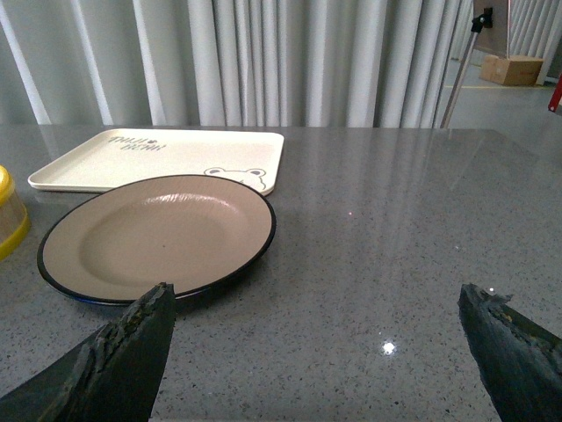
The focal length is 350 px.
Depth difference? the point at <251, 293> vs. the point at <303, 346>. Round it.
5 centimeters
Looking at this photo, is the point at <229, 137> or the point at <422, 294> farther from where the picture was taken?
a) the point at <229, 137>
b) the point at <422, 294>
a
From where this photo was taken, how far away is the point at <56, 24>?
a) 73 centimeters
b) 34 centimeters
a
From the camera, how far is the point at <319, 92>?
a) 75 centimeters
b) 139 centimeters
c) 256 centimeters
d) 41 centimeters
a
